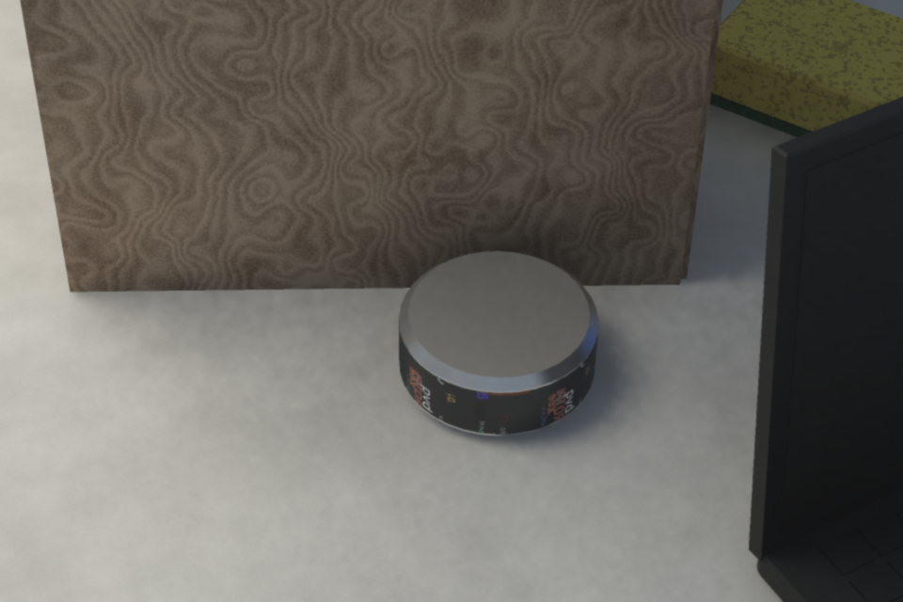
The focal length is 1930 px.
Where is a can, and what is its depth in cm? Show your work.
Pixel: (498, 342)
Endpoints: (399, 343), (596, 343)
Apparent span = 596 - 399 = 197 px
Physical span: about 8.3 cm
Distance from the camera = focal length * physical span / apparent span = 1930 * 8.3 / 197 = 81.3 cm
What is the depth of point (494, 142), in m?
0.82
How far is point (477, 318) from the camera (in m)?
0.82
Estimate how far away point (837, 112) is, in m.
0.94
